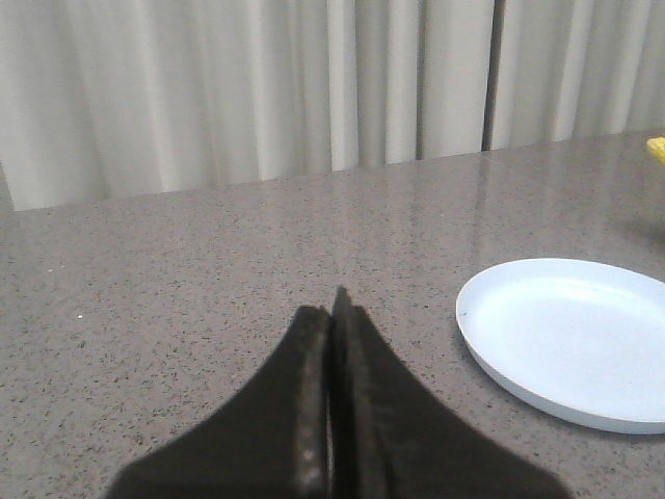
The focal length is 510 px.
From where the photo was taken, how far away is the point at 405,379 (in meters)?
0.085

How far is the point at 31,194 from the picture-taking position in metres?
0.646

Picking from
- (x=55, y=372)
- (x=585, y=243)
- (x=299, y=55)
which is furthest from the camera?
(x=299, y=55)

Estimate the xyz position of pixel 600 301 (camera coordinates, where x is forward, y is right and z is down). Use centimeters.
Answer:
(41.1, 21.3, 6.0)

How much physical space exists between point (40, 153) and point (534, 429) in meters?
0.616

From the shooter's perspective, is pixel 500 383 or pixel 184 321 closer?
pixel 500 383

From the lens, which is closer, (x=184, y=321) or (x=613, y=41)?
(x=184, y=321)

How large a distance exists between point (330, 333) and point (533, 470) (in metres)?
0.058

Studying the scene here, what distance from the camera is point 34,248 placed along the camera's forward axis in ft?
1.806

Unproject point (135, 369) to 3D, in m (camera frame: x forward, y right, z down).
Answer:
(0.366, -0.141, 0.102)

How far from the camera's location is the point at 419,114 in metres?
0.786

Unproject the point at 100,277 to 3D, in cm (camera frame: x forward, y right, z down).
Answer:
(49.0, -22.2, 4.8)

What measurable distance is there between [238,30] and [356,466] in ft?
2.143

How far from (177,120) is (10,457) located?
1.501ft

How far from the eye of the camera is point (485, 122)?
812 mm

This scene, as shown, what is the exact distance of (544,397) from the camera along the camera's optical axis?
303mm

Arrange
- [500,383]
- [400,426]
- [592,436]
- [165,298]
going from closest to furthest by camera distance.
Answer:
[400,426] → [592,436] → [500,383] → [165,298]

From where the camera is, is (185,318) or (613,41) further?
(613,41)

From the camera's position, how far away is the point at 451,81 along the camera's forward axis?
2.499ft

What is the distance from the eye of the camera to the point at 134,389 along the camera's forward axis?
34.7 cm

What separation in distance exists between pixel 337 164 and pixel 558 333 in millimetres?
443

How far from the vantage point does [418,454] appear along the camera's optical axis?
63mm

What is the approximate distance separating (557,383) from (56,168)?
610mm
